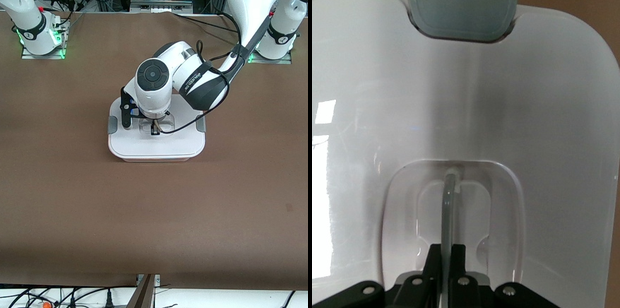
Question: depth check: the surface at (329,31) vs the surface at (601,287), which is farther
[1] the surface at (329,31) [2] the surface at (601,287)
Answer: [2]

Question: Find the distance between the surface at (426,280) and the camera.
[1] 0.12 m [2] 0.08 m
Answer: [1]

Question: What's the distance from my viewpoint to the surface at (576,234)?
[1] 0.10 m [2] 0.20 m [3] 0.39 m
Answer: [2]

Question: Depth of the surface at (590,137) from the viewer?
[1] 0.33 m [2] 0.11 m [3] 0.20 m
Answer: [3]

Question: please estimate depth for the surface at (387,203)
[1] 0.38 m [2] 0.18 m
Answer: [2]

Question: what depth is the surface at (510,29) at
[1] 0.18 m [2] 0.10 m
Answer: [1]

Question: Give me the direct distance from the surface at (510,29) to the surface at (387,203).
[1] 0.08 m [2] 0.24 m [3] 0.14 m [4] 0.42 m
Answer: [3]

